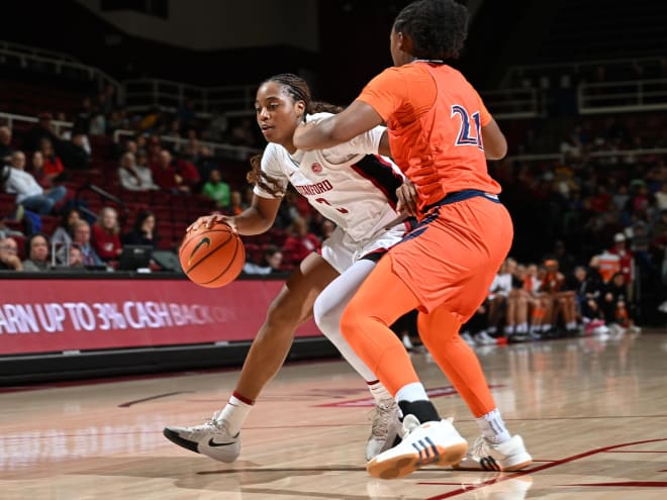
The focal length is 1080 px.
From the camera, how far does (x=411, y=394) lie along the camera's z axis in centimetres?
376

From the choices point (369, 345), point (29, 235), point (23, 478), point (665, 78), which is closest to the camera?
point (369, 345)

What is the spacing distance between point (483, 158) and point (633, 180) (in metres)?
19.4

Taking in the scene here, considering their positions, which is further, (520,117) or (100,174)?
(520,117)

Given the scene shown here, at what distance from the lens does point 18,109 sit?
59.6ft

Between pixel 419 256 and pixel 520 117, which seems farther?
pixel 520 117

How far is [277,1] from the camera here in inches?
1049

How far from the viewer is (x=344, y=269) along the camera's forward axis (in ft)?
16.2

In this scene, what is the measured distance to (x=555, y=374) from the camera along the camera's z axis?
379 inches

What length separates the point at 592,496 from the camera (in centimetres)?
377

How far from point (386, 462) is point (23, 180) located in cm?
979

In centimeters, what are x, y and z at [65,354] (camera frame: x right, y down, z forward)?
(-239, 93, 965)

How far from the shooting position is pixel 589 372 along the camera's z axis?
9734mm

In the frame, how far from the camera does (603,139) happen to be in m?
24.8

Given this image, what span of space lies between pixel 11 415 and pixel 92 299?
9.38 feet

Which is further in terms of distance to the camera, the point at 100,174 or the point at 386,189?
the point at 100,174

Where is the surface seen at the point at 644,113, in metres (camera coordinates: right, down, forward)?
(7.29, -3.20, 25.42)

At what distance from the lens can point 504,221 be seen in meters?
4.08

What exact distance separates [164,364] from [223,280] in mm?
5728

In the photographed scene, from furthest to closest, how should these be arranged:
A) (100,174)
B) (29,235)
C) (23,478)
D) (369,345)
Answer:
(100,174) > (29,235) > (23,478) > (369,345)

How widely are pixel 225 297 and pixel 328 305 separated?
7207 mm

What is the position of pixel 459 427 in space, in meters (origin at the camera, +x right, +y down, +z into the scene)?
(0.68, 0.96, 5.83)

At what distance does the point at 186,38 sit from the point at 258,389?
21373 mm
